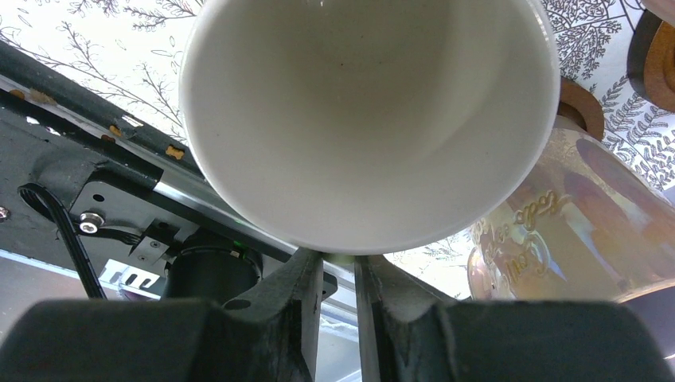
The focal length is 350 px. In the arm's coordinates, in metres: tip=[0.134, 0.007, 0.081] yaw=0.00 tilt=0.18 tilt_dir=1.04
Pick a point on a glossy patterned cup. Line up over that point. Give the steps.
Glossy patterned cup: at (565, 215)
Where the gripper would land: (327, 139)
Offset right in the image ~ 0.097 m
Offset up in the image ~ 0.009 m, after correcting for the viewing angle (in raw pixels, the point is below the landing spot)
Image right, in the arm's axes = (cos(yaw), sin(yaw)) = (cos(0.00), sin(0.00)) = (1.000, 0.000)
Image up, in the arm's axes = (-sin(yaw), cos(yaw)) = (0.000, 1.000)
Move = offset right * image right + offset up * image up = 0.097 * (1.000, 0.000) + 0.009 * (0.000, 1.000) = (0.097, 0.009) m
Goal = tip + move = (0.134, 0.007) + (0.097, 0.009) = (0.231, 0.016) m
Length of the move = sqrt(0.097**2 + 0.009**2) = 0.097 m
Already lined up (within 0.02 m)? 0.097 >= 0.02, so no
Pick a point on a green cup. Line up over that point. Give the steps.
Green cup: at (366, 119)
Where the gripper would land: (327, 139)
Offset right in the image ~ 0.012 m
Offset up in the image ~ 0.049 m
Image right, in the arm's axes = (cos(yaw), sin(yaw)) = (cos(0.00), sin(0.00)) = (1.000, 0.000)
Image up, in the arm's axes = (-sin(yaw), cos(yaw)) = (0.000, 1.000)
Move = offset right * image right + offset up * image up = 0.012 * (1.000, 0.000) + 0.049 * (0.000, 1.000) = (0.012, 0.049) m
Goal = tip + move = (0.134, 0.007) + (0.012, 0.049) = (0.146, 0.056) m
Length of the move = sqrt(0.012**2 + 0.049**2) = 0.050 m
Already lined up (within 0.02 m)? 0.050 >= 0.02, so no
